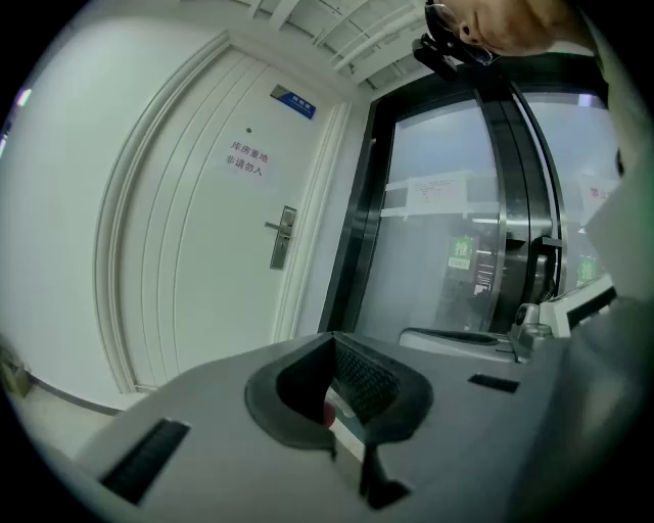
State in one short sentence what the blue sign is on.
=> The blue sign is on the white door.
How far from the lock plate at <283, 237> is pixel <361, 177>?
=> 66.5 cm
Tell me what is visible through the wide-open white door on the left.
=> The white door on the left is closed, so nothing can be seen through it.
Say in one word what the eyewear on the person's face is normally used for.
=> Seeing
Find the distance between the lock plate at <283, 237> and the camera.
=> 78.4 cm
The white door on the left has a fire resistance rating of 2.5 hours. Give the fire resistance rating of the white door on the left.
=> 2.5 hours
